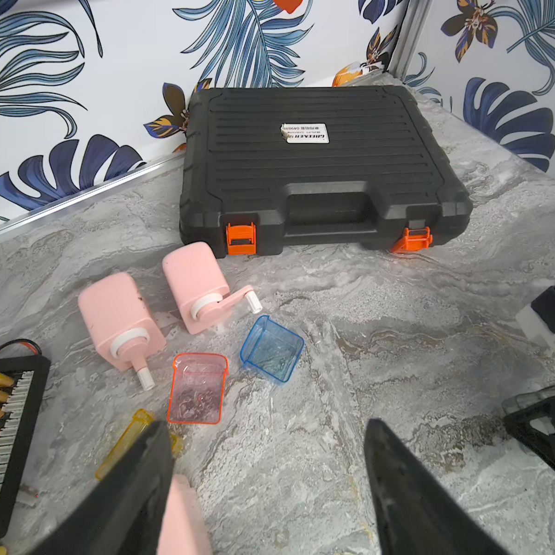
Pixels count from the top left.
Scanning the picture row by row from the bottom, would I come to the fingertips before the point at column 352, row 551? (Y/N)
N.

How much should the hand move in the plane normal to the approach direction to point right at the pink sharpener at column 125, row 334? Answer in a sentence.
You'd move 13.1 cm left and 9.5 cm down.

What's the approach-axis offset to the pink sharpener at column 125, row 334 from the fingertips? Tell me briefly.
About 16.3 cm, forward only.

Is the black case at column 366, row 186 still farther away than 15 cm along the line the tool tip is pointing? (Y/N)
Y

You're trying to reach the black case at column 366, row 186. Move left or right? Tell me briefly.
Right.

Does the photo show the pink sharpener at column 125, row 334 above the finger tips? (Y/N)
Y.

